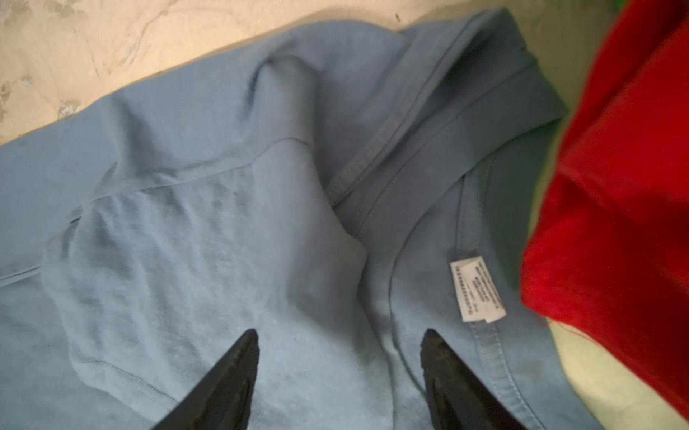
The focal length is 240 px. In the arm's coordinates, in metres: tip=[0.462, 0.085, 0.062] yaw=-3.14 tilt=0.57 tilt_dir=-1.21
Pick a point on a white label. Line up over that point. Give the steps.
White label: at (479, 300)
Where the gripper would land: (353, 315)
Offset right in the picture ≈ 0.063 m
Offset up in the picture ≈ 0.011 m
Picture right, in the arm's axes = (cos(yaw), sin(yaw)) = (cos(-3.14), sin(-3.14)) = (-1.000, -0.002)
Picture up, in the arm's axes = (-sin(yaw), cos(yaw)) = (0.002, -1.000)
Move = offset right × picture right + offset up × picture up = 0.063 × (-1.000, -0.002) + 0.011 × (0.002, -1.000) = (-0.063, -0.011) m
New position = tip + move = (0.462, 0.085) + (-0.063, -0.011) = (0.399, 0.074) m
Distance to move = √((-0.063)² + (-0.011)²) = 0.064 m
Lined up before the move (within 0.02 m)? 0.064 ≥ 0.02, so no
